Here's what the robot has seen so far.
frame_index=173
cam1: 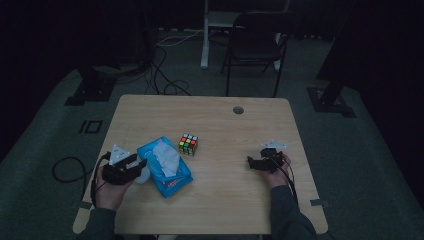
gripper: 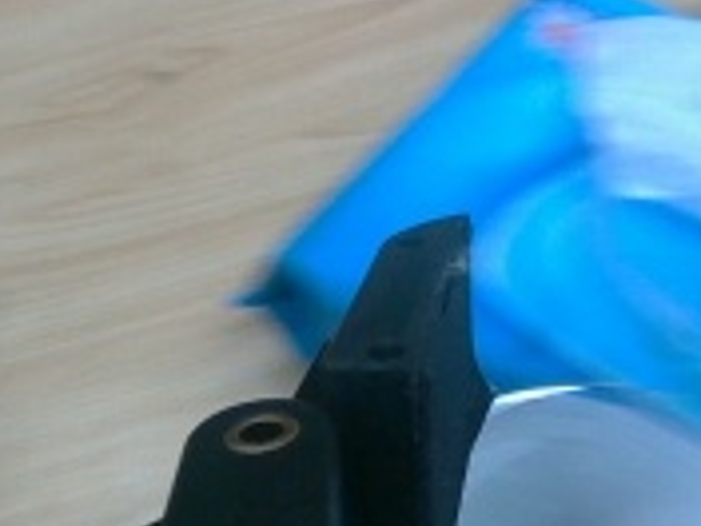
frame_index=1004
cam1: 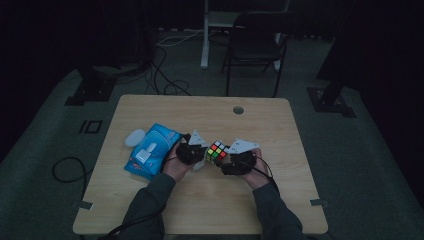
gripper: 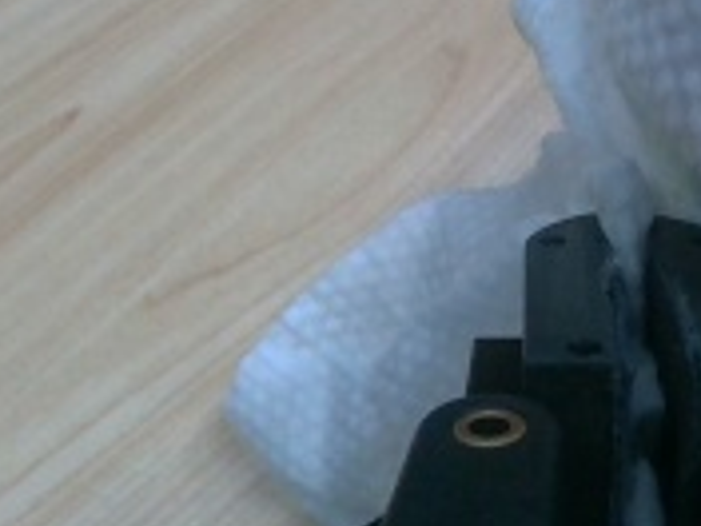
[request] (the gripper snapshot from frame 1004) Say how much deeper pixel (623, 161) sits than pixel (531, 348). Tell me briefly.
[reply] Close to 2.4 cm.
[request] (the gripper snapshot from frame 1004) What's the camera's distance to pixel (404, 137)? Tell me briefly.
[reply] Around 21.0 cm.
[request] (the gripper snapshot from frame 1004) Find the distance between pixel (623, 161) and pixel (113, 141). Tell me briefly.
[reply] They're about 15.1 cm apart.
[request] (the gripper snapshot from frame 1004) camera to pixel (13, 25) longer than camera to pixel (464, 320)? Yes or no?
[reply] yes
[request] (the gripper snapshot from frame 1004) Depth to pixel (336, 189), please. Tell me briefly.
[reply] The depth is 20.5 cm.
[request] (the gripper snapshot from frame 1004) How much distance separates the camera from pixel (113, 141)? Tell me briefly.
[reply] The camera is 22.4 cm from pixel (113, 141).
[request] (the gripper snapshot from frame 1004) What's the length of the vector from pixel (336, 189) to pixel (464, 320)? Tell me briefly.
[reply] It's about 6.6 cm.
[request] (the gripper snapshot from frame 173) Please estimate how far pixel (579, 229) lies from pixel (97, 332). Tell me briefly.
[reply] ~13.1 cm
